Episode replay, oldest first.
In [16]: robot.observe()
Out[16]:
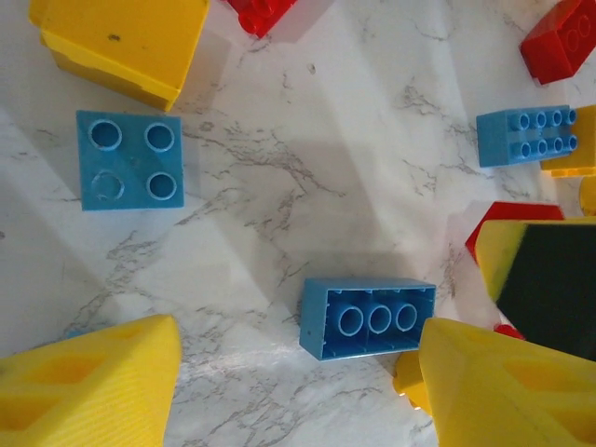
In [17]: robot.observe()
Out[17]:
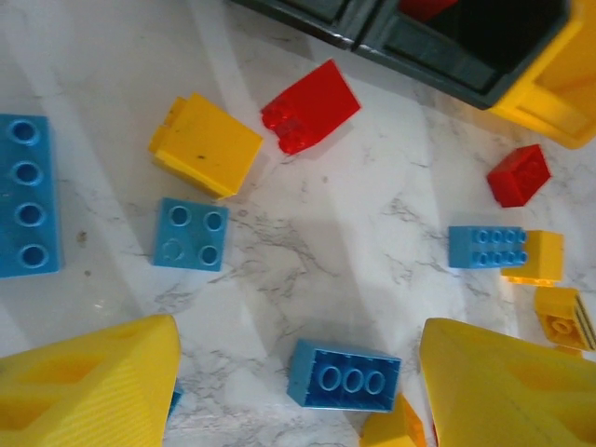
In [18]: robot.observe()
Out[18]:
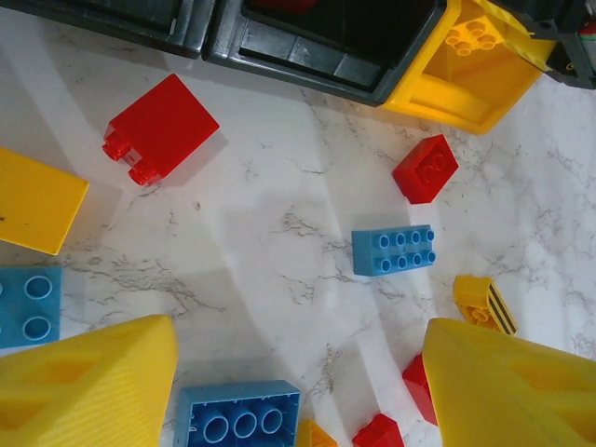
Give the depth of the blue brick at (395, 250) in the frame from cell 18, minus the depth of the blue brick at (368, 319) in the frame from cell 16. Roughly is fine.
0.09 m
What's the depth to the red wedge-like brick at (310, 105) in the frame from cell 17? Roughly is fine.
0.19 m
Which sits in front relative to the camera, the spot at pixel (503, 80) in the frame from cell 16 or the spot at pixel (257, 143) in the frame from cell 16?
the spot at pixel (257, 143) in the frame from cell 16
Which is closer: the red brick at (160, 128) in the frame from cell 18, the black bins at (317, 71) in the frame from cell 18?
the red brick
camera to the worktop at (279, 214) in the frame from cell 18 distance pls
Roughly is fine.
0.23 m
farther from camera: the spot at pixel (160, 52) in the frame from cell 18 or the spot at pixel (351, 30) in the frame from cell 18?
the spot at pixel (351, 30) in the frame from cell 18
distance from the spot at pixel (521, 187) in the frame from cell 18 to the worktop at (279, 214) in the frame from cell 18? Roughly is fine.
0.30 m
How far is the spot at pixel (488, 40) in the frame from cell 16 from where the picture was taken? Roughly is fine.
0.22 m
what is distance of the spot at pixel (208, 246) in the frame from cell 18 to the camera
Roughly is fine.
0.20 m
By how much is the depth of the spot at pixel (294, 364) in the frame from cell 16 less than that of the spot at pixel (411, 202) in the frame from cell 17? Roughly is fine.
0.09 m
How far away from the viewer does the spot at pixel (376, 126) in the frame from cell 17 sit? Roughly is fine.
0.25 m
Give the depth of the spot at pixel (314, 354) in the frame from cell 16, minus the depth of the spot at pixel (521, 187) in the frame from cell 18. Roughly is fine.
-0.24 m
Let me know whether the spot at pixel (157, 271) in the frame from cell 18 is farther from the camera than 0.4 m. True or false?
false
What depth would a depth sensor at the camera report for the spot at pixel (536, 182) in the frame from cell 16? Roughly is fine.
0.25 m
